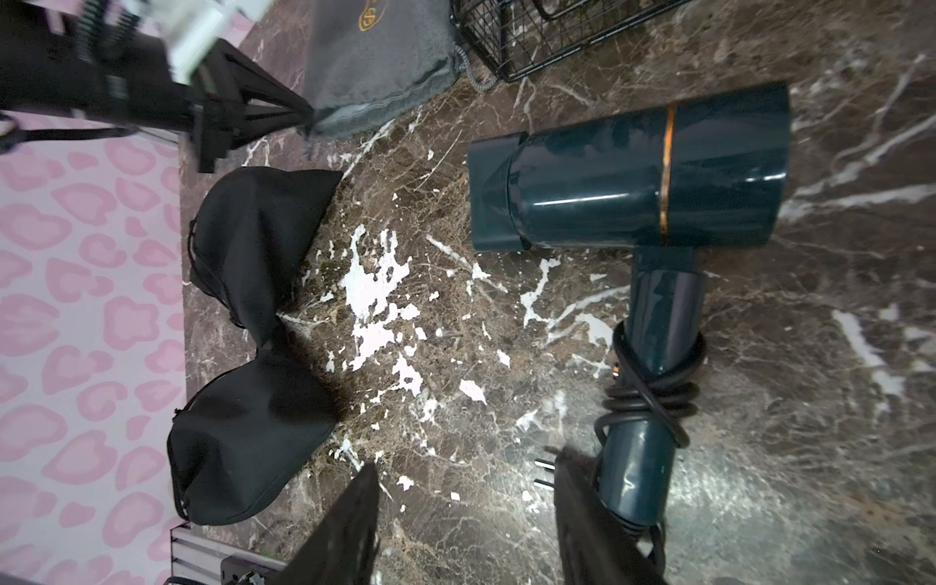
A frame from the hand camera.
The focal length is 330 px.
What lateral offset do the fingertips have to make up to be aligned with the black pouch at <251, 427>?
20.3 cm left.
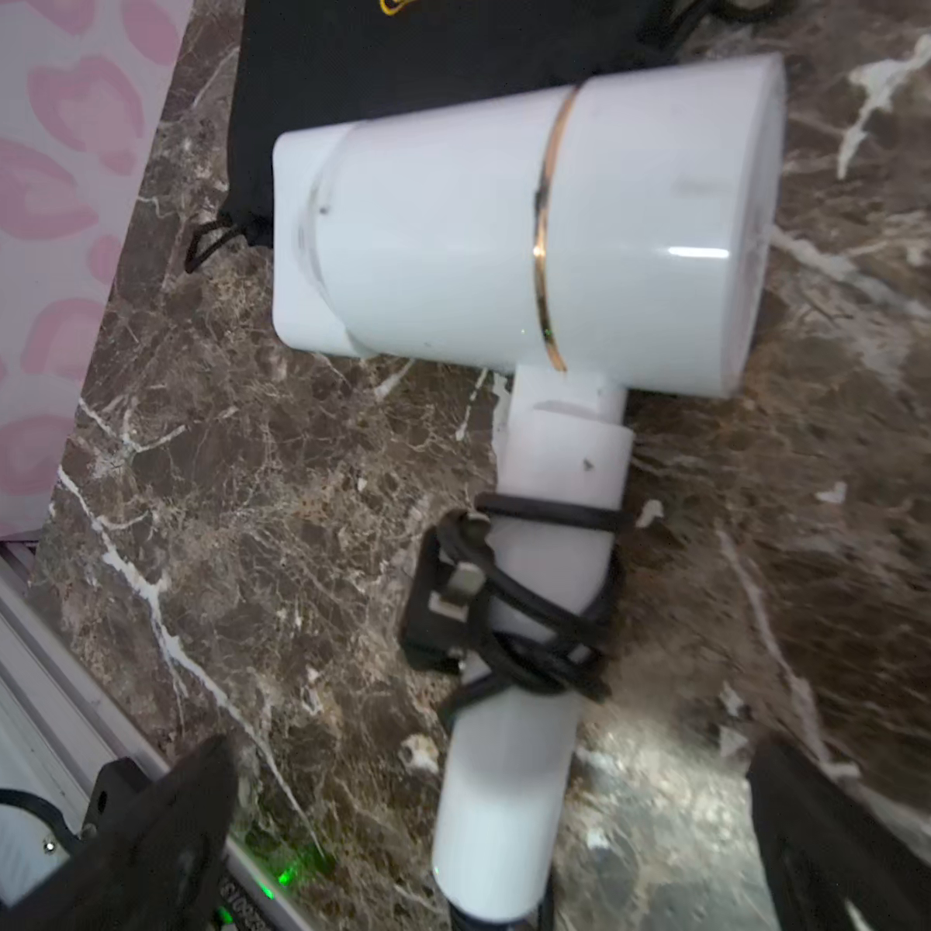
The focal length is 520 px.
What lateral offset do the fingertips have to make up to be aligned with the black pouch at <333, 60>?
7.4 cm left.
